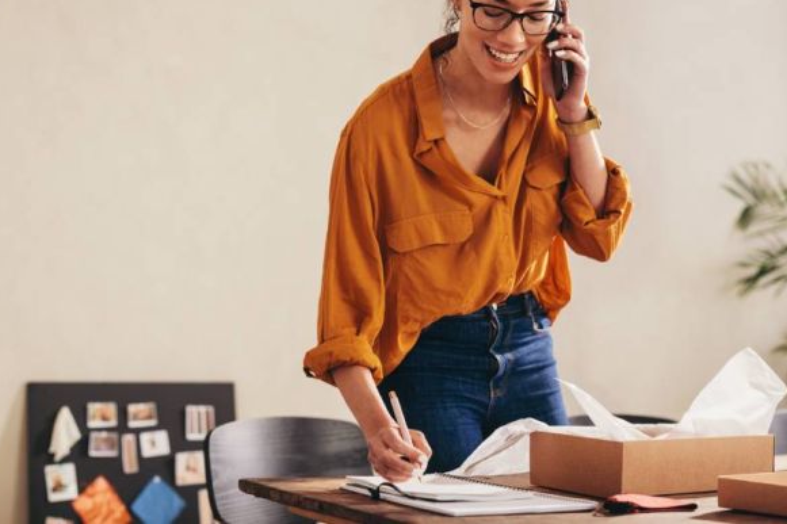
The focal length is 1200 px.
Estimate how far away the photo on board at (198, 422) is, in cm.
365.2
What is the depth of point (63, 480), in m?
3.412
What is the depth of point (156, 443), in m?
3.574
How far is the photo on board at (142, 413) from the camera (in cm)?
356.6
